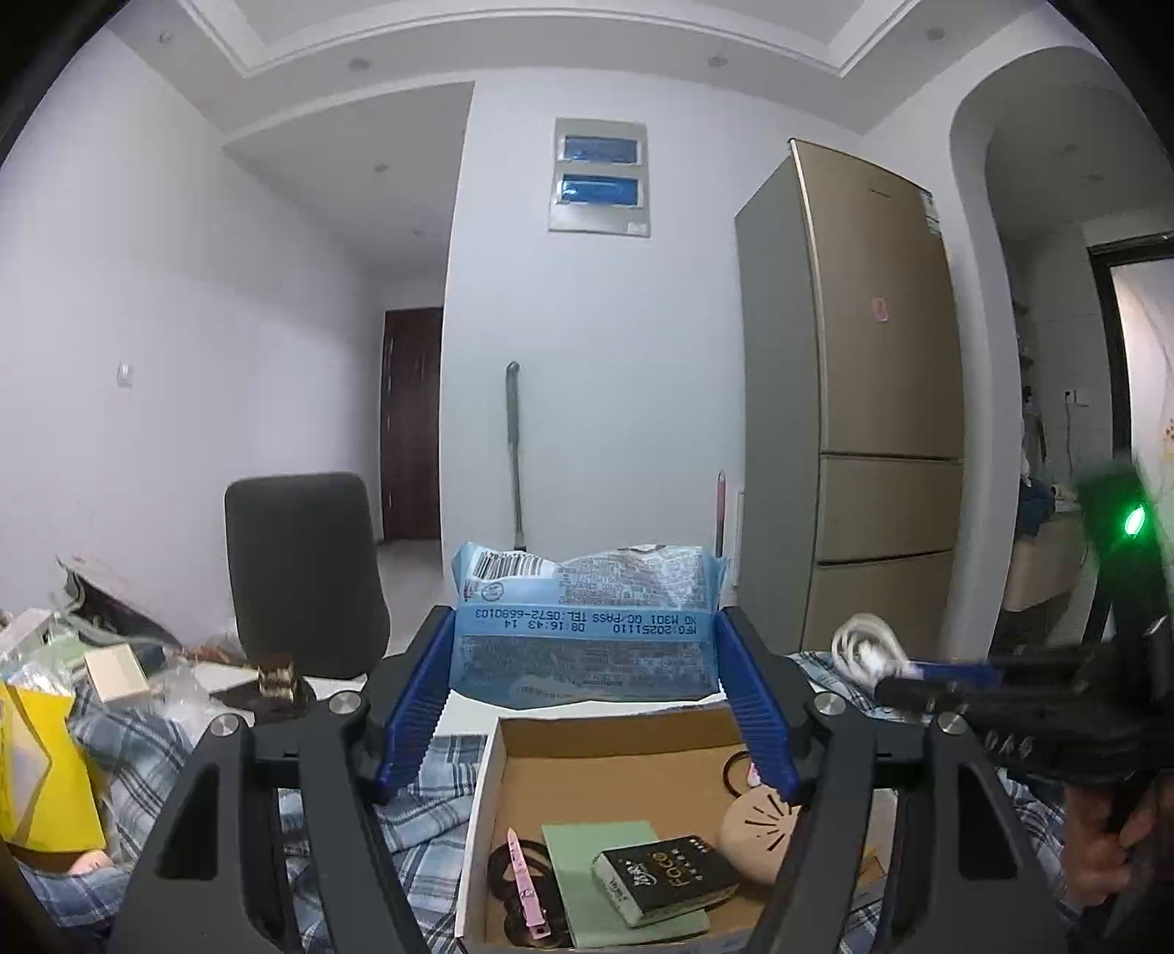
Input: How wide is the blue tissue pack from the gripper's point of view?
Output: 4 cm
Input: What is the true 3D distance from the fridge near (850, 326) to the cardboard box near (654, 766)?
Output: 99 cm
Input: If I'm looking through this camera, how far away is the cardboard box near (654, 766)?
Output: 29 cm
